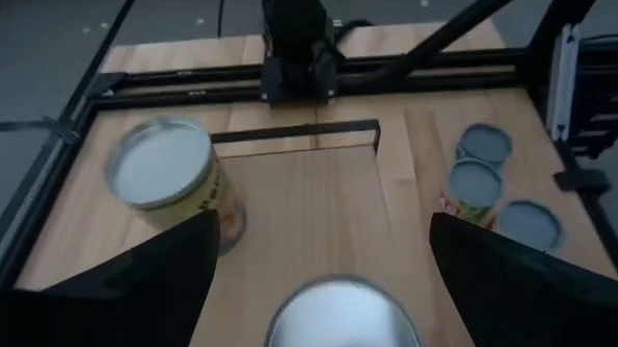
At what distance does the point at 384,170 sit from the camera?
0.476m

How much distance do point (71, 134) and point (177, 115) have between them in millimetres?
172

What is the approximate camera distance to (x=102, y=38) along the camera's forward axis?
2.334 meters

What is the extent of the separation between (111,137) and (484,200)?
56.6cm

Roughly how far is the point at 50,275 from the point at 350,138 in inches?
17.51

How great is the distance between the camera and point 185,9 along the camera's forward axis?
2473 millimetres

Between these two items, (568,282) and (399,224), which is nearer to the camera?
(568,282)

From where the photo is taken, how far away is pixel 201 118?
561 millimetres

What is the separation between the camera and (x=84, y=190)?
501 mm

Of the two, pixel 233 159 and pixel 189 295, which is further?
pixel 233 159

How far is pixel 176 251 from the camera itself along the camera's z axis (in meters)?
0.075

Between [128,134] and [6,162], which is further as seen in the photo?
[6,162]

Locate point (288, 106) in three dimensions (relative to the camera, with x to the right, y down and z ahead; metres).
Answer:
(-0.034, -0.111, 0.559)

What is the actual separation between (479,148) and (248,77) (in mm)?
389

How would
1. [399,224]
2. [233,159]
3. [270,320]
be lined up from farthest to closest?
1. [399,224]
2. [233,159]
3. [270,320]

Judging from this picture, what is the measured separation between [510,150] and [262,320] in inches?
15.02

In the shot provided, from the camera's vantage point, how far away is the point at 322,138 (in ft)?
1.661

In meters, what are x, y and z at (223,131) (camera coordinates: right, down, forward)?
(-0.137, -0.067, 0.540)

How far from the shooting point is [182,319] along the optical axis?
0.258ft

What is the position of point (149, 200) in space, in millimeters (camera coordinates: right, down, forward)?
(-92, 16, 192)

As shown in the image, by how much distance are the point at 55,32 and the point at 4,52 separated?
1.166 ft

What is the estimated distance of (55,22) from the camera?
2.497m

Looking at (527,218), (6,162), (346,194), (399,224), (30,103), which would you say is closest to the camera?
(346,194)
